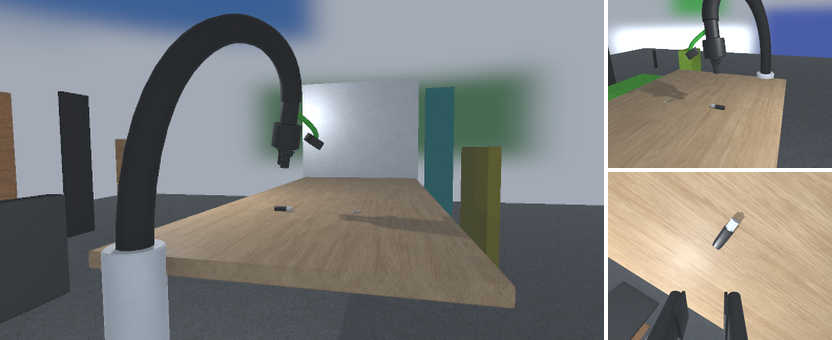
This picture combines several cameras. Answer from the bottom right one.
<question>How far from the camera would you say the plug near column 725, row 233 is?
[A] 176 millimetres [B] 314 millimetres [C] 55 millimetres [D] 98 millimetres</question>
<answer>A</answer>
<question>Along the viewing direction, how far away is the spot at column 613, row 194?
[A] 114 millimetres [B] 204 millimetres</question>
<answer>B</answer>
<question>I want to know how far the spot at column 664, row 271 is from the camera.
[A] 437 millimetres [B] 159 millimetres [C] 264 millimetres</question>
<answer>C</answer>
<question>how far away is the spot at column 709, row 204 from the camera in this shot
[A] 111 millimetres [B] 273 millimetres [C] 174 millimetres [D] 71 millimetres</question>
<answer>C</answer>
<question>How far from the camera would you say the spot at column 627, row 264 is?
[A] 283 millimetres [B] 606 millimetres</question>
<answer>A</answer>
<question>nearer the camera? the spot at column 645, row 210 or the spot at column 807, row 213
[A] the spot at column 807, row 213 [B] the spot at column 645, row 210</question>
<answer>A</answer>
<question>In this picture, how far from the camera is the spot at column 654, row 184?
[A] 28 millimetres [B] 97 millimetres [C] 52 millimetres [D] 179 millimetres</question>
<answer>D</answer>
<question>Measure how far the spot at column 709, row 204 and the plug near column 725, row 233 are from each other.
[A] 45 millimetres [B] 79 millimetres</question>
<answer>A</answer>
